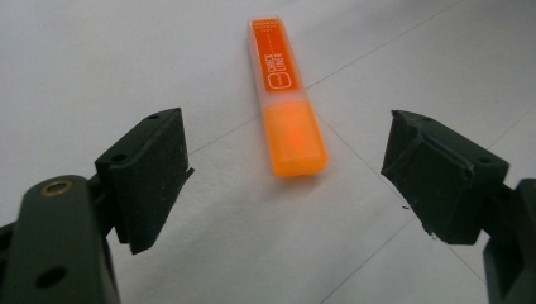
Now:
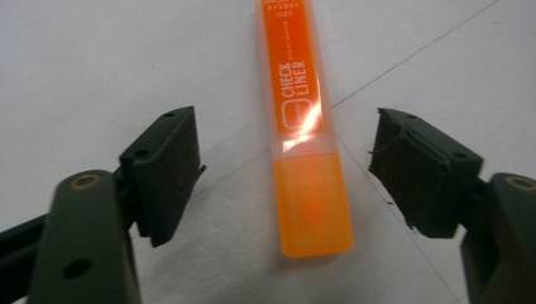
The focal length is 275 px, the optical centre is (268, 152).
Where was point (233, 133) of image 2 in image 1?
[231, 106]
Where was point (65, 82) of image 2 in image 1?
[103, 77]
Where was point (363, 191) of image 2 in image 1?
[332, 141]
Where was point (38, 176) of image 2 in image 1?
[73, 137]
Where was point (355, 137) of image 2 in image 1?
[323, 107]
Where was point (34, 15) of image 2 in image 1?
[87, 39]
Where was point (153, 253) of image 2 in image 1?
hidden
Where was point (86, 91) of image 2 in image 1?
[120, 82]
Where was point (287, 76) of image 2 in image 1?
[271, 61]
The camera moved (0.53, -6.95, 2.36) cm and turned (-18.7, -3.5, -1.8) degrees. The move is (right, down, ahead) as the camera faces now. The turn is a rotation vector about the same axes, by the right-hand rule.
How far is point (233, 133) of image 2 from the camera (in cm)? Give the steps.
Same point in image 1: (231, 106)
Lens distortion: small
With the camera's turn undone = (231, 106) rotated by (18.7, 3.5, 1.8) degrees = (248, 4)
Shift in y = 4 - 133 = -129 px
Pixels from centre = 4 - 152 = -148 px
Depth = (focal length × move down - pixels from centre × move ahead) / shift = (275 × (-6.95) - (-148) × 2.36) / (-129) = (-1911.25 - (-349.28)) / (-129) = -1561.97 / (-129) = 12.1 cm
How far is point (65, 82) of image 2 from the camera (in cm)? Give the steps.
Same point in image 1: (103, 77)
Lens distortion: small
With the camera's turn undone = (103, 77) rotated by (18.7, 3.5, 1.8) degrees = (105, -34)
Shift in y = -34 - 82 = -116 px
Pixels from centre = -34 - 152 = -186 px
Depth = (focal length × move down - pixels from centre × move ahead) / shift = (275 × (-6.95) - (-186) × 2.36) / (-116) = (-1911.25 - (-438.96)) / (-116) = -1472.29 / (-116) = 12.7 cm
